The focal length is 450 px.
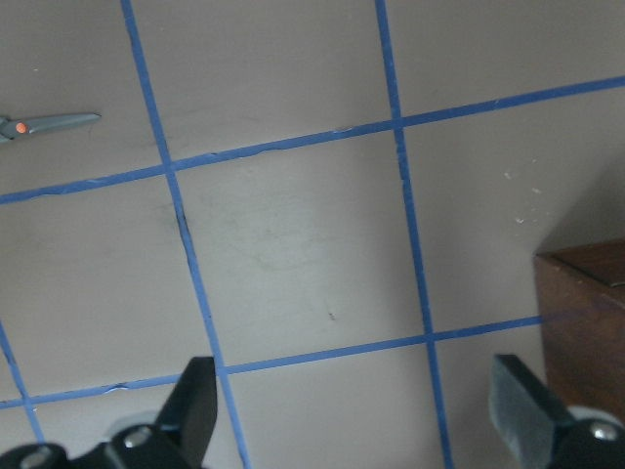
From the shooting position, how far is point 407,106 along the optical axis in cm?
46.0

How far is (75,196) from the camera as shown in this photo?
49.4cm

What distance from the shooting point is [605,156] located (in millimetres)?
461

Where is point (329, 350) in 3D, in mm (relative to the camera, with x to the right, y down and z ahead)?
(14, 132, 510)

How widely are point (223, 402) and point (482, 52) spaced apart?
47.2 cm

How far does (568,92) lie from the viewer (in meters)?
0.451

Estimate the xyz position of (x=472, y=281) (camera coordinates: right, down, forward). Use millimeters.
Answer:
(168, 53, 489)

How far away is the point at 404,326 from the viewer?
0.501 meters

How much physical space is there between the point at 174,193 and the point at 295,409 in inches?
11.07

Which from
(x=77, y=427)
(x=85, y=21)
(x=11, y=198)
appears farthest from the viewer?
(x=77, y=427)

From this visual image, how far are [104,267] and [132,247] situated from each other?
41 mm

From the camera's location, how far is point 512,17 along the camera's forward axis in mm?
441

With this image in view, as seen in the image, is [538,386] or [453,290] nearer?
[538,386]

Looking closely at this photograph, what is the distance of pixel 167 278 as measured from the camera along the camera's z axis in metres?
0.503

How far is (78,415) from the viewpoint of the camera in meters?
0.536

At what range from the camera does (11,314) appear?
0.518 m

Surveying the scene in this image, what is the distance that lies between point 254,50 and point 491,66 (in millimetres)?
239

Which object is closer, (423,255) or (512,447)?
(512,447)

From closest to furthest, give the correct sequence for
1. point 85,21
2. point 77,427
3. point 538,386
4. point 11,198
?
point 538,386 → point 85,21 → point 11,198 → point 77,427

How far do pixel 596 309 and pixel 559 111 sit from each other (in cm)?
20.0

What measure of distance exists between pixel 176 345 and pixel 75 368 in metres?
0.125

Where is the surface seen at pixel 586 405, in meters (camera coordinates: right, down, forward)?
(0.258, 0.165, 0.431)

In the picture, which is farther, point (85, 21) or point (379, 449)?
point (379, 449)
